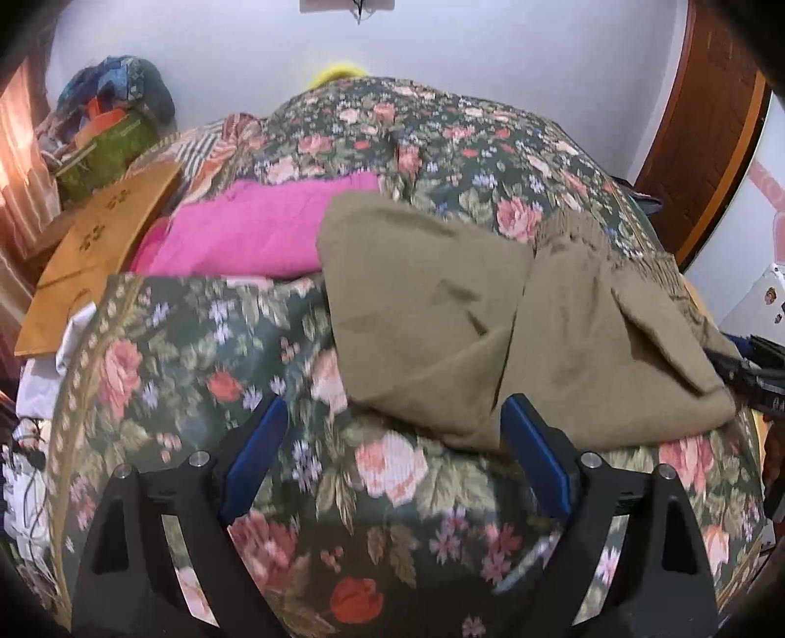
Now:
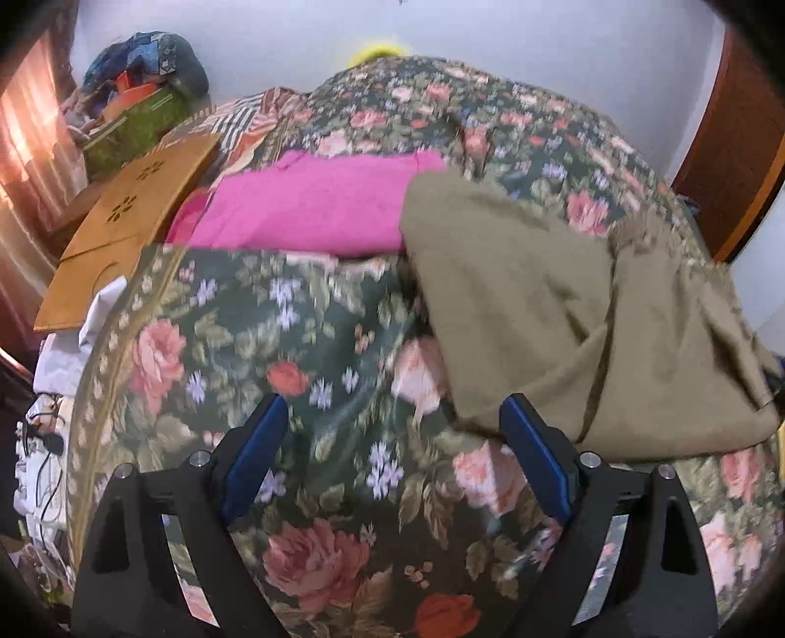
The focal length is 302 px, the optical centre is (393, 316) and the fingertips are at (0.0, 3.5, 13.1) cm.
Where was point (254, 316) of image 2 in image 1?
[195, 333]
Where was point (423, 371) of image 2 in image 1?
[337, 375]
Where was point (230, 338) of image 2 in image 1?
[176, 352]
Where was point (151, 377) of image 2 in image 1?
[115, 388]
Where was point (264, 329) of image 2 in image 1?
[203, 344]
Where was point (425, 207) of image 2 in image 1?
[334, 227]
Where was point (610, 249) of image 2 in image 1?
[533, 250]
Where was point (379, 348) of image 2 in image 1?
[302, 358]
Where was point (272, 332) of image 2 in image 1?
[210, 346]
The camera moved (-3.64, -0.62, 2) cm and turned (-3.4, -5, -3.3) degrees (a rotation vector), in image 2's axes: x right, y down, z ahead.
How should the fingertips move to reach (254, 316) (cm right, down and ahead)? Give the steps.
Match in image 1: (195, 333)
Lens distortion: too large to triangulate
Depth ≈ 16.3 cm
Right of the camera ≈ -8.1 cm
Down from the camera ≈ 0.0 cm
Offset = (right, down, depth) - fingertips = (-8.1, 0.0, 16.3) - (0.0, 3.5, 13.1) = (-8.1, -3.5, 3.2) cm
Between the fingers? no
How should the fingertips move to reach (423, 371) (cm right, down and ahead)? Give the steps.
Match in image 1: (337, 375)
Lens distortion: small
Corrected for the turn = (337, 375) rotated by (3.4, 5, 3.3) degrees = (362, 353)
Parallax in x = 362 - 423 = -61 px
Pixels from centre = 362 - 393 = -31 px
Depth = (focal length × move right - pixels from centre × move ahead) / parallax = (302 × (-3.64) - (-31) × 2) / (-61) = (-1099.28 - (-62)) / (-61) = -1037.28 / (-61) = 17.0 cm
Right of the camera = (x - centre x) × depth / focal length = (423 - 393) × 17.0 / 302 = 1.7 cm
Down from the camera = (y - centre y) × depth / focal length = (371 - 316) × 17.0 / 302 = 3.1 cm
Offset = (right, down, depth) - fingertips = (1.7, 3.1, 17.0) - (0.0, 3.5, 13.1) = (1.7, -0.4, 3.9) cm
Between the fingers? no
